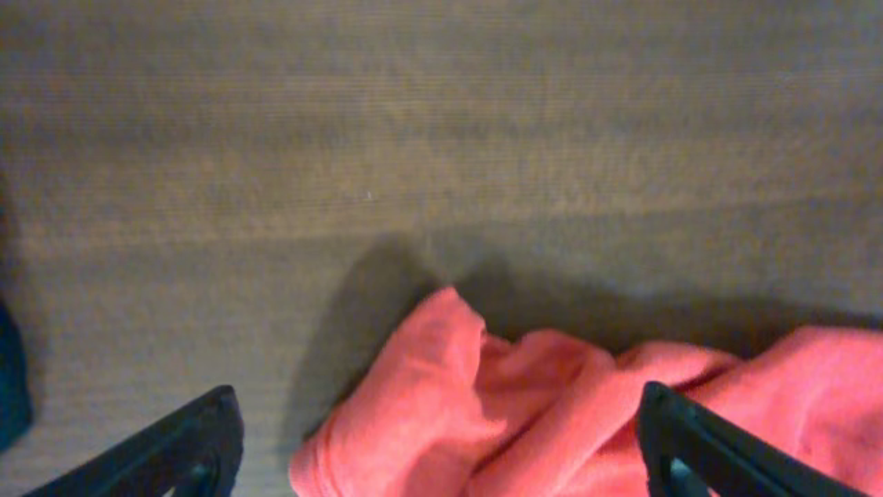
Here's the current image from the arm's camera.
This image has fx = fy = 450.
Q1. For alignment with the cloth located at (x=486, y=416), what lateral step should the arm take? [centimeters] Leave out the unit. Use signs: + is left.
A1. -1.6

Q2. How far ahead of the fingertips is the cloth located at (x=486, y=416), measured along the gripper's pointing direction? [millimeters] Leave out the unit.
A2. 45

